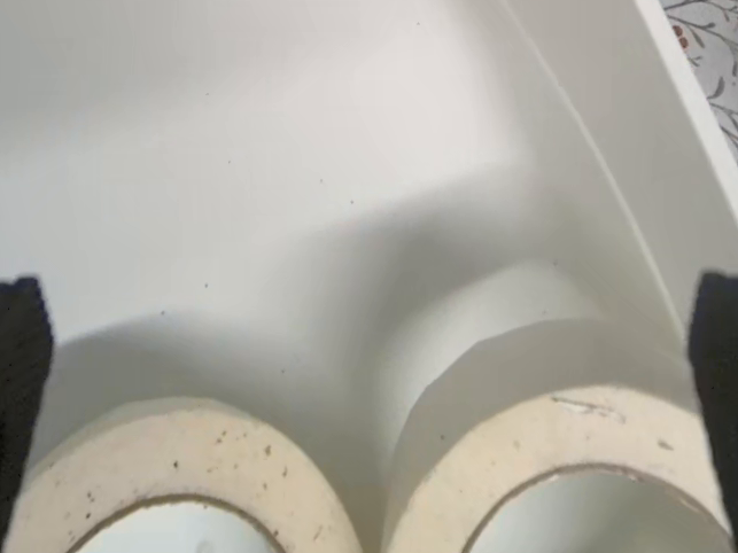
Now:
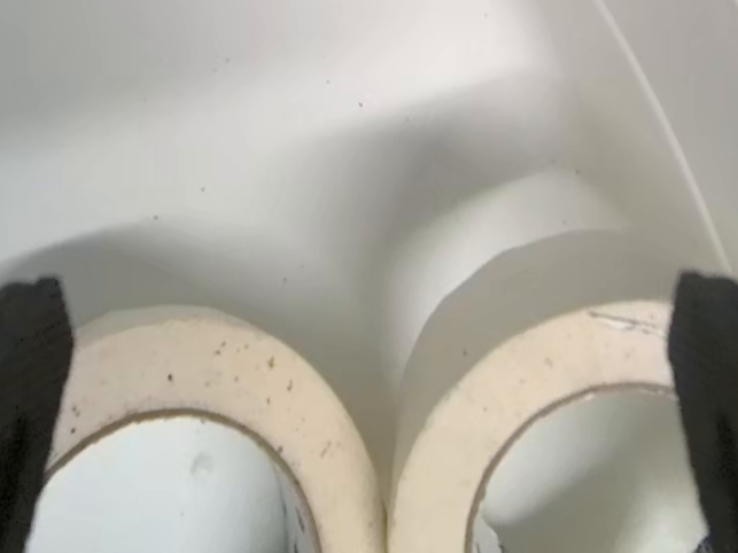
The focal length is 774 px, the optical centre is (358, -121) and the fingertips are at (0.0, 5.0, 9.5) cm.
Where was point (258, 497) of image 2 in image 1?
out of view
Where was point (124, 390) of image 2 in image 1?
[134, 477]
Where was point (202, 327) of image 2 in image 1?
[205, 417]
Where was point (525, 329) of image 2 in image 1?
[495, 413]
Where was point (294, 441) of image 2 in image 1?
[288, 525]
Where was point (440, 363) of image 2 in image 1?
[421, 447]
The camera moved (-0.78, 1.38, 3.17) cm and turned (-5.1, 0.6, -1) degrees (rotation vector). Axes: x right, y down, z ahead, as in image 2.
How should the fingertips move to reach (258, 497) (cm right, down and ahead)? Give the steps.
Same point in image 1: out of view, so can't triangulate
Depth by eye ≈ 21.9 cm
Right of the camera ≈ -2.8 cm
Down from the camera ≈ 16.4 cm
Offset = (right, down, depth) - fingertips = (-2.8, 16.4, 21.9) - (0.0, 5.0, 9.5) = (-2.8, 11.4, 12.4) cm
If I closed now, would that point be between the fingertips? no
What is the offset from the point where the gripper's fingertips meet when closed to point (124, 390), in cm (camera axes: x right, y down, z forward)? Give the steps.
Same point in image 1: (134, 477)
Lens distortion: small, but non-square pixels can throw off triangulation
Depth by eye ≈ 18.8 cm
Right of the camera ≈ -5.7 cm
Down from the camera ≈ 11.6 cm
Offset = (right, down, depth) - fingertips = (-5.7, 11.6, 18.8) - (0.0, 5.0, 9.5) = (-5.7, 6.6, 9.3) cm
If I closed now, would that point be between the fingertips? no
